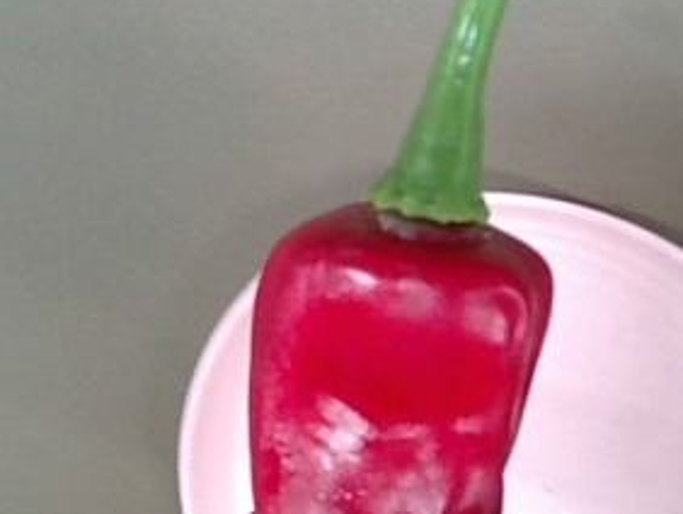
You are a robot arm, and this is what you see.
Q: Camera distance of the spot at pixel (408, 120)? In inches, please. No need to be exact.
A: The camera is 11 inches from the spot at pixel (408, 120).
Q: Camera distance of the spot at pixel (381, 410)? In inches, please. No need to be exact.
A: The camera is 4 inches from the spot at pixel (381, 410).
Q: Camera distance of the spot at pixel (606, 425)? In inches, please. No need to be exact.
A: The camera is 11 inches from the spot at pixel (606, 425).
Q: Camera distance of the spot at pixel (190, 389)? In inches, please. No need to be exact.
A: The camera is 12 inches from the spot at pixel (190, 389).
